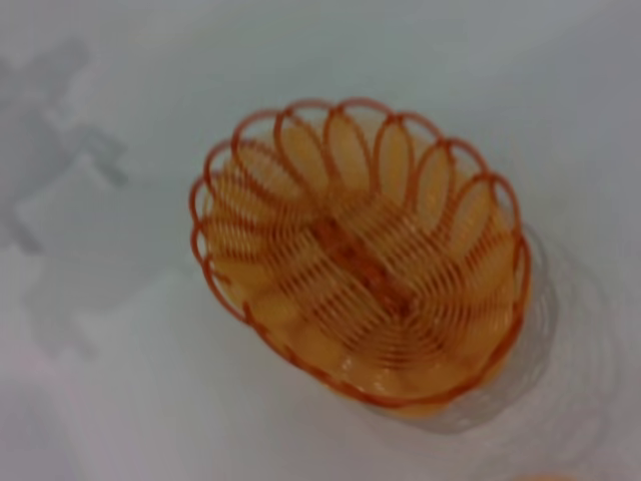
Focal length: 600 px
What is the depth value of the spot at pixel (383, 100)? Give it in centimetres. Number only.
40.8
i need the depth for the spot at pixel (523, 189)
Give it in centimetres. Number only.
34.3
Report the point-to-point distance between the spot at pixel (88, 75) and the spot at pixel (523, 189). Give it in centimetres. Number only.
35.3
